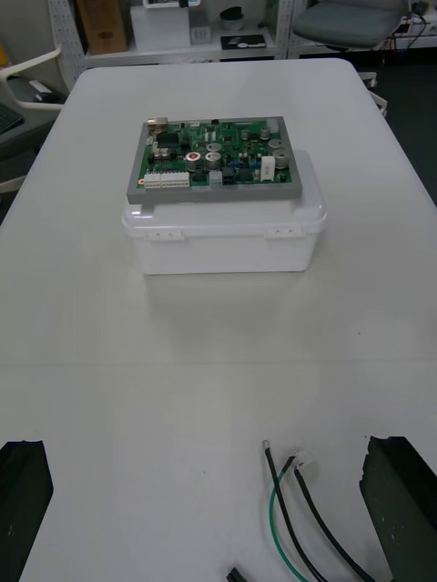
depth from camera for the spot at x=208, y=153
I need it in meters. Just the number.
0.426
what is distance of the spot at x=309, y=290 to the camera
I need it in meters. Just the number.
0.491
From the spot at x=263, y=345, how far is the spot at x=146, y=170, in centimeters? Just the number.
25.3
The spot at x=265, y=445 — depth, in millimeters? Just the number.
366
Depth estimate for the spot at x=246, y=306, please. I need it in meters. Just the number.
0.475
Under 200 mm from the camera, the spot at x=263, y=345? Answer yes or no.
No
